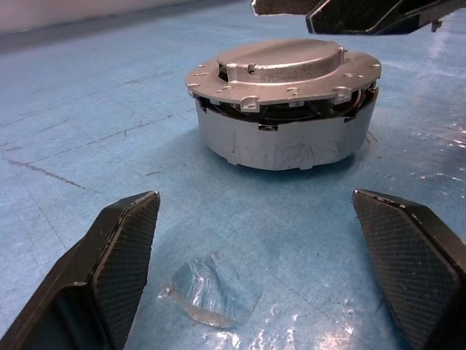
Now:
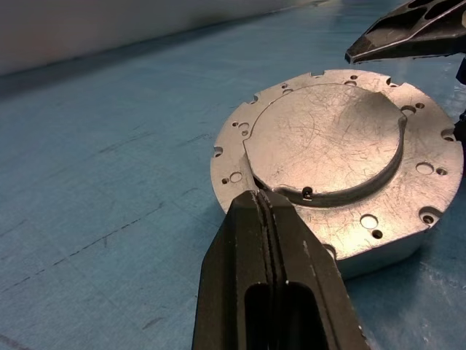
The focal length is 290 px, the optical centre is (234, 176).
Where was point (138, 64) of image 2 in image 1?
[167, 24]
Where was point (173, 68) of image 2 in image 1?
[197, 28]
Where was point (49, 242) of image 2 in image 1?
[84, 132]
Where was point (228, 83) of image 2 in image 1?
[242, 41]
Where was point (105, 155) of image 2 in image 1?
[130, 85]
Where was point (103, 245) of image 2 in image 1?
[124, 135]
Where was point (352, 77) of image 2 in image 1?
hidden
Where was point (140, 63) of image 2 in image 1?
[169, 23]
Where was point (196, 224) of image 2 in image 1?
[194, 128]
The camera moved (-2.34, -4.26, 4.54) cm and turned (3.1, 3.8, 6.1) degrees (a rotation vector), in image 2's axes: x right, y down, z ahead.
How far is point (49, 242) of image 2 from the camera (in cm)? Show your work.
In image 1: (84, 132)
Lens distortion: small
Without the rotation = (84, 132) rotated by (-3.1, -3.8, -6.1) degrees = (56, 164)
Shift in y = 164 - 242 = -78 px
Pixels from centre = 164 - 176 = -12 px
Depth = (focal length * move down - pixels from centre * move ahead) / shift = (290 * (-4.26) - (-12) * 4.54) / (-78) = (-1235.4 - (-54.48)) / (-78) = -1180.92 / (-78) = 15.1 cm
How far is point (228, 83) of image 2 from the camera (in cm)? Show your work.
In image 1: (242, 41)
Lens distortion: small
Without the rotation = (242, 41) rotated by (-3.1, -3.8, -6.1) degrees = (210, 60)
Shift in y = 60 - 83 = -23 px
Pixels from centre = 60 - 176 = -116 px
Depth = (focal length * move down - pixels from centre * move ahead) / shift = (290 * (-4.26) - (-116) * 4.54) / (-23) = (-1235.4 - (-526.64)) / (-23) = -708.76 / (-23) = 30.8 cm
